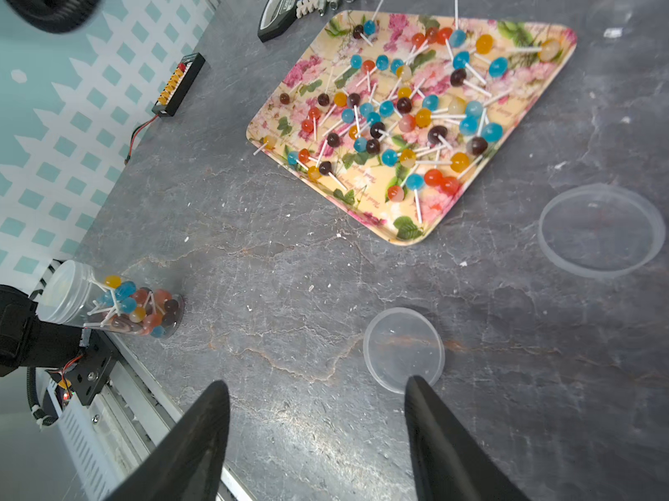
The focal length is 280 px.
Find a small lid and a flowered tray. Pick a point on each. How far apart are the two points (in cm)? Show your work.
Small lid: pixel (402, 340), depth ~ 20.9 cm
Flowered tray: pixel (363, 173), depth ~ 28.3 cm
Offset across the image ~ 13.4 cm
Depth offset = 28.3 - 20.9 = 7.4 cm
Straight-line distance = sqrt(offset across the image**2 + depth offset**2) = sqrt(13.4**2 + 7.4**2) = 15.3 cm
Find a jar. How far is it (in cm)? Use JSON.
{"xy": [93, 298], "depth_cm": 27.1}
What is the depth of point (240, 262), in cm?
32.9
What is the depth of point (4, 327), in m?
0.327
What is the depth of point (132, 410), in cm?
33.1
